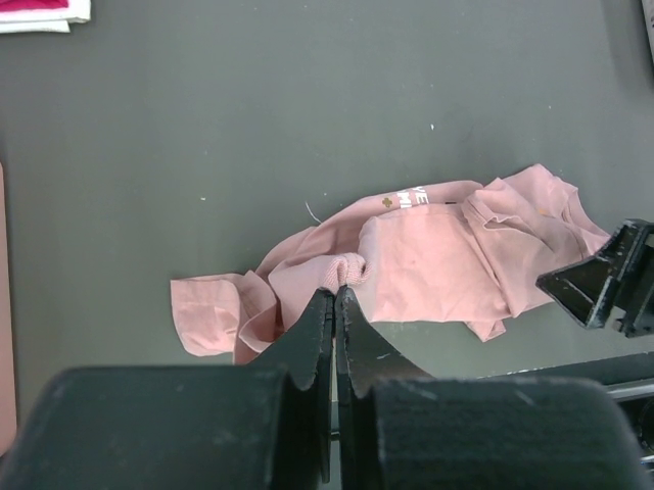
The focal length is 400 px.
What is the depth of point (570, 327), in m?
0.492
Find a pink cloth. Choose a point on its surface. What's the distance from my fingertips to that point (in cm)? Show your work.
Where the fingertips would meet: at (334, 297), depth ≈ 14.9 cm
Pink cloth: at (453, 250), depth ≈ 42.6 cm
Forward = object depth - fingertip depth = 42.6 - 14.9 = 27.7 cm
Right of the fingertips ≈ 12.8 cm
Down from the fingertips ≈ -1.4 cm
Total distance = √(forward² + right² + down²) = √(27.7² + 12.8² + (-1.4)²) = 30.5 cm
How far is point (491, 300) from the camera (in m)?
0.447
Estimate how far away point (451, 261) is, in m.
0.428
